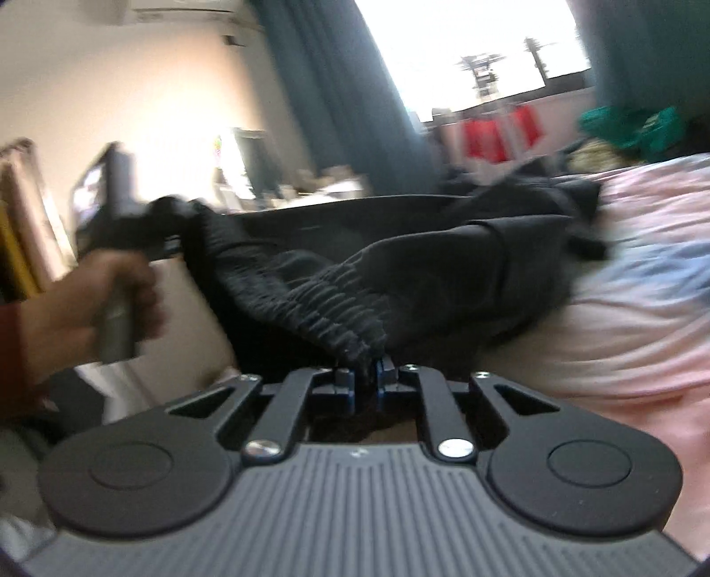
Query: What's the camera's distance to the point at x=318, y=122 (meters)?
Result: approximately 2.152 meters
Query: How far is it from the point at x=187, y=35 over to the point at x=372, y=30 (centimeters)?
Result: approximately 123.3 centimeters
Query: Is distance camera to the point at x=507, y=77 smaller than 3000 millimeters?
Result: yes
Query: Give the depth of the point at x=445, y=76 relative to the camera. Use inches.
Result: approximately 68.1 inches
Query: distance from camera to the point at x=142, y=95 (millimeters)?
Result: approximately 1337 millimeters
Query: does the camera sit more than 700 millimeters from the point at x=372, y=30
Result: yes
